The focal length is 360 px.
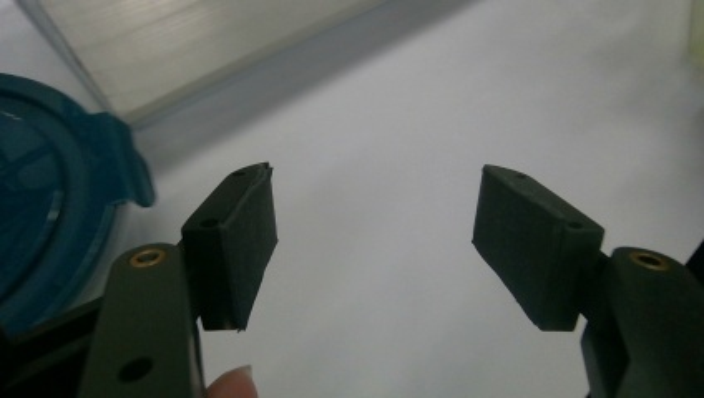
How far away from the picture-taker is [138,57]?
0.820 feet

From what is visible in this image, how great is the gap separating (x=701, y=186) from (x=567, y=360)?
185 mm

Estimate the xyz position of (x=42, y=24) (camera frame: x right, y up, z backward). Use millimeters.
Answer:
(-221, 125, -256)

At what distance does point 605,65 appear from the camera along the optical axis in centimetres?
31.8

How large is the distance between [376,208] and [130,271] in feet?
0.572

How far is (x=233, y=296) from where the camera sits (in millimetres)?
79

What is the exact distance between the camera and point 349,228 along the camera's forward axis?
0.225m

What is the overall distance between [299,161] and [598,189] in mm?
214

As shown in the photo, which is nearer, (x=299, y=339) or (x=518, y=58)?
(x=299, y=339)

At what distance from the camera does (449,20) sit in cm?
32.0

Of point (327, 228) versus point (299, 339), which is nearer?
point (299, 339)

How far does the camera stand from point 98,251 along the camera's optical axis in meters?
0.146

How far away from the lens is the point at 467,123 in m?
0.272

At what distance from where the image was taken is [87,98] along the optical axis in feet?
0.776

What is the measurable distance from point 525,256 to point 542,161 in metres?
0.205

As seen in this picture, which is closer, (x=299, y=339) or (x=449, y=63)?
(x=299, y=339)

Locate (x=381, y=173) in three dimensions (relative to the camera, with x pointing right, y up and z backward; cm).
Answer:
(2.0, 1.8, -24.5)

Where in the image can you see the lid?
(58, 198)
